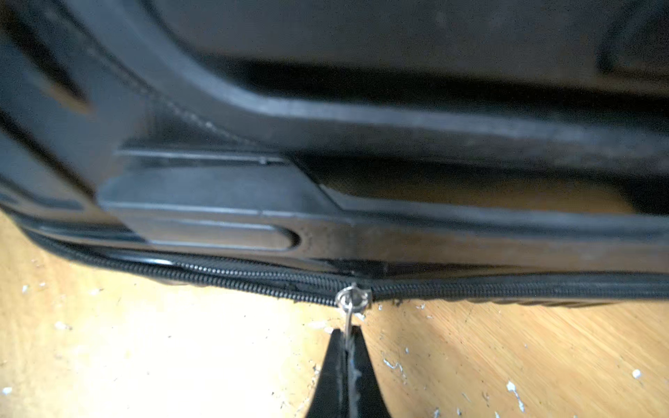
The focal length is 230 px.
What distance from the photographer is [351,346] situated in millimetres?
80

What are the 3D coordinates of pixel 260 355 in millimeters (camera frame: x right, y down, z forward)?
(-53, 97, 165)

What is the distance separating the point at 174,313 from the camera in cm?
17.2

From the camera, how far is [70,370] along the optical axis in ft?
0.493

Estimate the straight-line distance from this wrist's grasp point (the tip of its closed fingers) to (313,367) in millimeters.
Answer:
89

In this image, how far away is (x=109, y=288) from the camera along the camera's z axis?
0.577 ft

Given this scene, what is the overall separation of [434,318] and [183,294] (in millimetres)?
198

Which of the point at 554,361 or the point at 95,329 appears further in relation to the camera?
the point at 554,361

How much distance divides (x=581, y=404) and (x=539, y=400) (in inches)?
1.29

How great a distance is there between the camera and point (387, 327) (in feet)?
0.600

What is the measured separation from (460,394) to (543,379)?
7.0 cm

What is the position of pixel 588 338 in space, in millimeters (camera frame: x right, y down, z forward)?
(212, 103, 196)

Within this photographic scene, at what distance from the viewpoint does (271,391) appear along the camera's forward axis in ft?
0.510

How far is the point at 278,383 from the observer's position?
0.158m

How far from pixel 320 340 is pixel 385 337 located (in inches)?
1.96

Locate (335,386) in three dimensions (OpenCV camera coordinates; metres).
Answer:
(0.000, 0.047, 0.065)

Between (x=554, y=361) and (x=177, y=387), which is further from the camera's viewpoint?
(x=554, y=361)

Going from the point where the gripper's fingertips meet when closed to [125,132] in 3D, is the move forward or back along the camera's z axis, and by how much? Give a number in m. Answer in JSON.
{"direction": "back", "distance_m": 0.044}

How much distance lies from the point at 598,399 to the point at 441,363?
0.120m

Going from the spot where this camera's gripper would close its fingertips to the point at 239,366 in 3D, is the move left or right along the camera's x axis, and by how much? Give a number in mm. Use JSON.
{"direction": "left", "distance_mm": 67}

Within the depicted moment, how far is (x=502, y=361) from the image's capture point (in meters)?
0.180

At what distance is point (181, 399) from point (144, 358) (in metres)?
0.037

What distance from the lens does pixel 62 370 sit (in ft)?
0.492

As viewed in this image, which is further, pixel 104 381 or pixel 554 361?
pixel 554 361

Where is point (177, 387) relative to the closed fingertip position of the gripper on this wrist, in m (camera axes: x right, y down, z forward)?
(-0.103, 0.058, 0.056)
